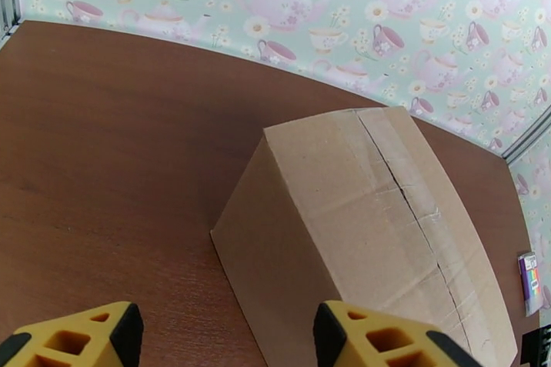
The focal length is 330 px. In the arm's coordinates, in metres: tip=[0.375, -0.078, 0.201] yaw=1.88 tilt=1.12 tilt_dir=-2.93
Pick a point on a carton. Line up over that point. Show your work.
Carton: pixel (344, 209)
Where the gripper would land: (185, 339)
Gap right in the image ≈ 0.064 m
Gap up in the image ≈ 0.056 m
Image right, in the arm's axes = (cos(yaw), sin(yaw)) = (cos(1.88), sin(1.88)) = (-0.304, 0.953)
Image up, in the arm's axes = (-sin(yaw), cos(yaw)) = (-0.953, -0.304)
Move = gap right × image right + gap up × image up = 0.064 × (-0.304, 0.953) + 0.056 × (-0.953, -0.304) = (-0.073, 0.044) m
New position = tip + move = (0.375, -0.078) + (-0.073, 0.044) = (0.302, -0.034) m
Distance to move = √((-0.073)² + 0.044²) = 0.085 m
Already lined up (within 0.02 m)? 0.085 ≥ 0.02, so no
